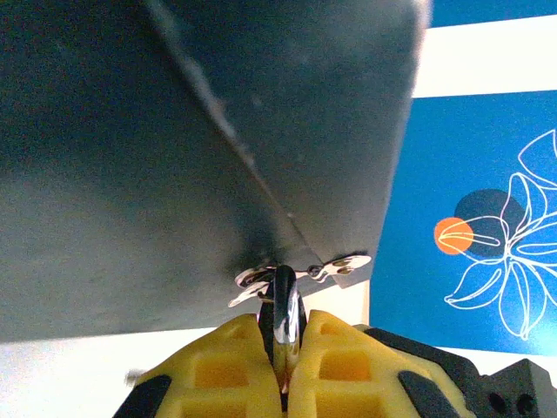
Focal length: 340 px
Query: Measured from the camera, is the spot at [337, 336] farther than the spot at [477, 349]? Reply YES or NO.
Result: NO
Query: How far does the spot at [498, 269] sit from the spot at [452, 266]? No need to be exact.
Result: around 67 mm
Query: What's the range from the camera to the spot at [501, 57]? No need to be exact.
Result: around 539 mm
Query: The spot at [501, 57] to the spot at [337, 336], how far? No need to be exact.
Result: around 634 mm
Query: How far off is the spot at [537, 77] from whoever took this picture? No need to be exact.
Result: around 529 mm
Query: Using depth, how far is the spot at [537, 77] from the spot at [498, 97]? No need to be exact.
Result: around 60 mm
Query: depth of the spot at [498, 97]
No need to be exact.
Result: around 542 mm
